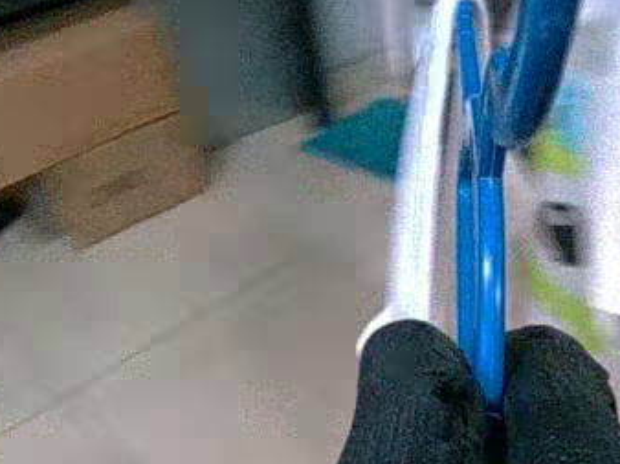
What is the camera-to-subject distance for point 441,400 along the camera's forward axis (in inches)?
2.79

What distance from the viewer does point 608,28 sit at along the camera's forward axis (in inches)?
19.58

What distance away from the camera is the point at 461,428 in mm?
68

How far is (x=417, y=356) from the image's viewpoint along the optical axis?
8.1 cm

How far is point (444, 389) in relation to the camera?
0.07 metres

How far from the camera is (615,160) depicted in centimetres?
49.1

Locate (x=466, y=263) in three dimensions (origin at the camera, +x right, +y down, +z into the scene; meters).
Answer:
(0.022, 0.004, 0.102)

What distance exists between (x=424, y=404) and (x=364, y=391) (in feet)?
0.04

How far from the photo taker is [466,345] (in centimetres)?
9.1

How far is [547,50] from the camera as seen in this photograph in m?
0.07

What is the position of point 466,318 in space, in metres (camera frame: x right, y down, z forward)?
(0.020, 0.011, 0.094)

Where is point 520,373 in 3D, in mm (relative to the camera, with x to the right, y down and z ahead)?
(24, 16, 81)

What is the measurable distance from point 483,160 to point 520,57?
0.04m

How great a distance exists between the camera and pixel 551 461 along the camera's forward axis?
6.5 cm
